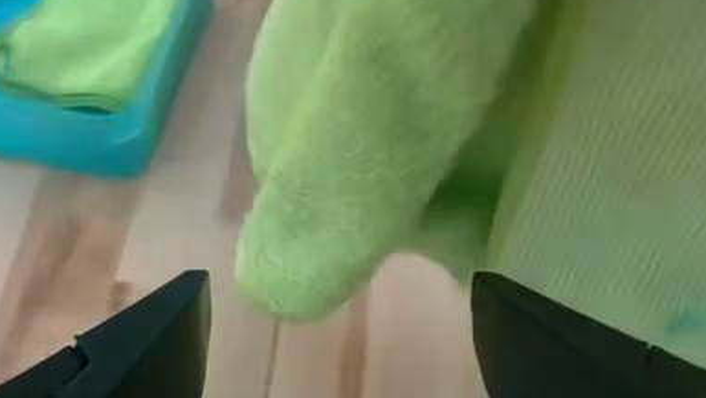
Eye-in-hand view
<question>From this vantage point, how far off is the spot at pixel (15, 114)? [m]</question>
<answer>The camera is 0.282 meters from the spot at pixel (15, 114).</answer>
<question>Which has the larger depth value, the spot at pixel (110, 353) or the spot at pixel (112, 65)?</question>
<answer>the spot at pixel (112, 65)</answer>
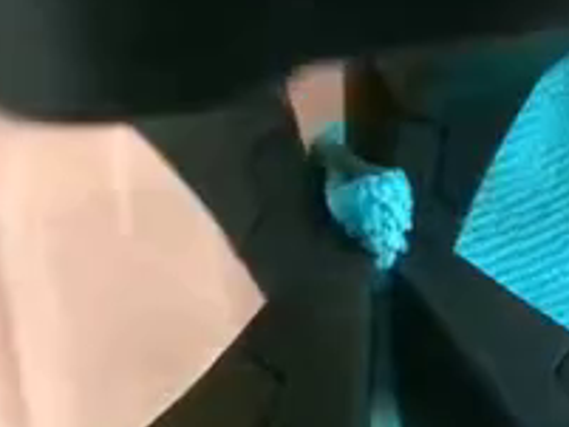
<question>From this vantage point, how far off is the spot at pixel (188, 241)? [m]</question>
<answer>The camera is 0.190 meters from the spot at pixel (188, 241).</answer>
<question>Which has the larger depth value, the spot at pixel (24, 405) or the spot at pixel (443, 134)?</question>
<answer>the spot at pixel (24, 405)</answer>
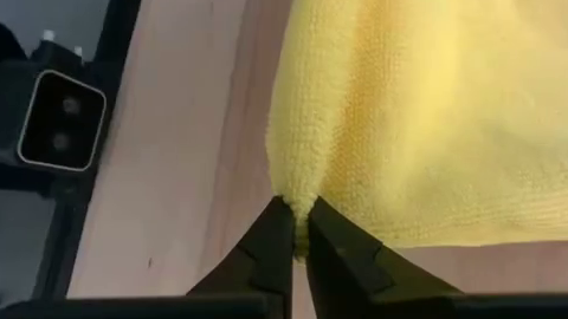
<question>From this vantage point, how far off is the spot at pixel (206, 256)? [m]</question>
<answer>The camera is 0.191 meters from the spot at pixel (206, 256).</answer>
<question>Which has the larger depth value, the spot at pixel (278, 129) or the spot at pixel (142, 75)?</question>
<answer>the spot at pixel (142, 75)</answer>
